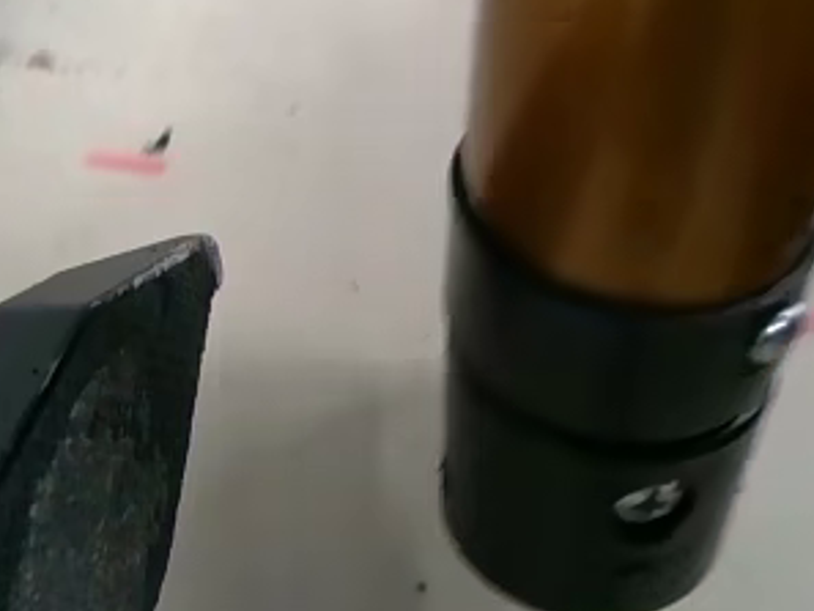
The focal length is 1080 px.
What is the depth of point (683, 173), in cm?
6.8
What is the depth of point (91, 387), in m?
0.072
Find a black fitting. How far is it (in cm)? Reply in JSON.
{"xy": [601, 415], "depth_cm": 7.8}
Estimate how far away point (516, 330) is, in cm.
7.8
